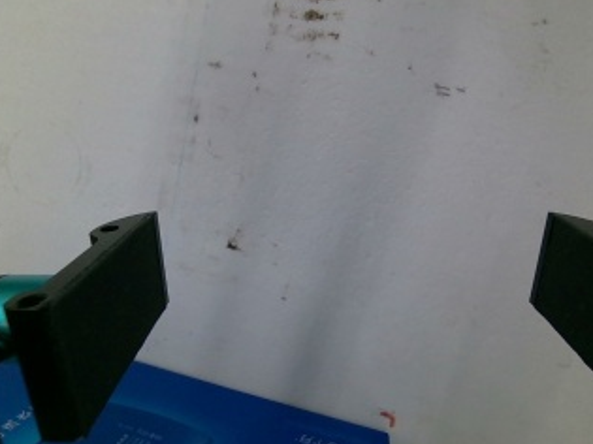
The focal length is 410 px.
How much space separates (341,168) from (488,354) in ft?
0.435

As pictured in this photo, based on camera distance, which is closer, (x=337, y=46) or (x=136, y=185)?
(x=337, y=46)

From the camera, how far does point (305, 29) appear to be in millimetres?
222

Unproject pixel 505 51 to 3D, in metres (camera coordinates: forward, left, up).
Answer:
(0.208, -0.109, 0.089)

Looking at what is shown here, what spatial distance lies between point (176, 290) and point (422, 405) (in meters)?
0.159

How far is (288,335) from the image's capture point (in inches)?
9.46

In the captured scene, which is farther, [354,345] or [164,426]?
[354,345]

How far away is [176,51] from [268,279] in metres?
0.140

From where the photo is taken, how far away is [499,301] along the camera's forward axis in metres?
0.220

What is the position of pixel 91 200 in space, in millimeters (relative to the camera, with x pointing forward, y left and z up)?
(251, 124, 13)

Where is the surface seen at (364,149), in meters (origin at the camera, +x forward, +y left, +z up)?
(0.223, -0.037, 0.040)

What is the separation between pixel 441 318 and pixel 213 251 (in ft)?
0.446

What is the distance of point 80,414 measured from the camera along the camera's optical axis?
6.9 centimetres

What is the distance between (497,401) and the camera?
0.226 m

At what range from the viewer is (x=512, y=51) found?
0.680 feet

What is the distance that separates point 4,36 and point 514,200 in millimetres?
310

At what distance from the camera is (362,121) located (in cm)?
22.2

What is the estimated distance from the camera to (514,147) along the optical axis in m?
0.212

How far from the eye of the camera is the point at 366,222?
0.227m

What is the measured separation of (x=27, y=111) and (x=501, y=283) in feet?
0.966

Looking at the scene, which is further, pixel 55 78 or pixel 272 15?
pixel 55 78
